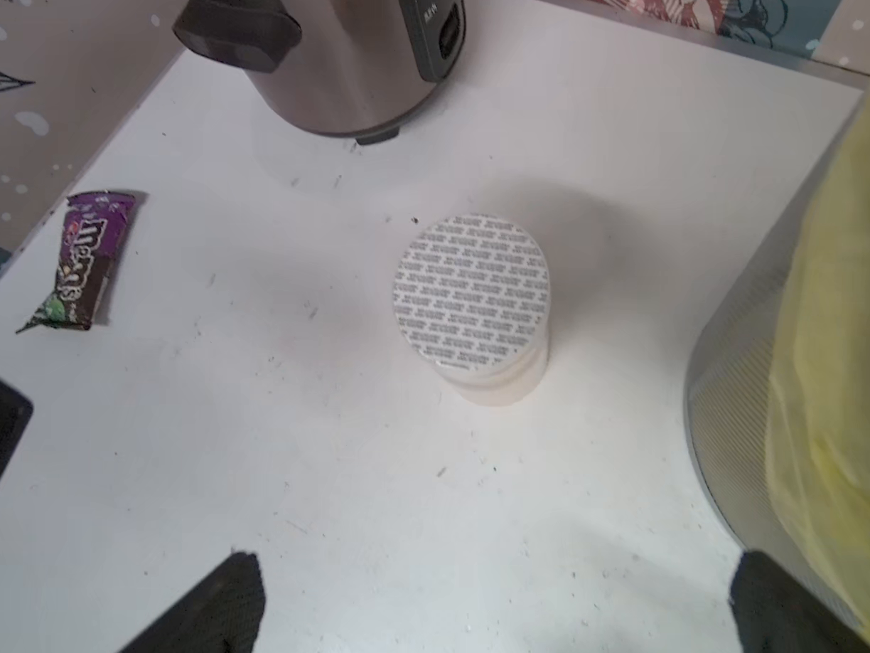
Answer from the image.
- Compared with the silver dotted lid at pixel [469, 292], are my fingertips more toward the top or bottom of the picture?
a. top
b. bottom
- b.
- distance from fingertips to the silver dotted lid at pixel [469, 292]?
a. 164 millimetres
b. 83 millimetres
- a.
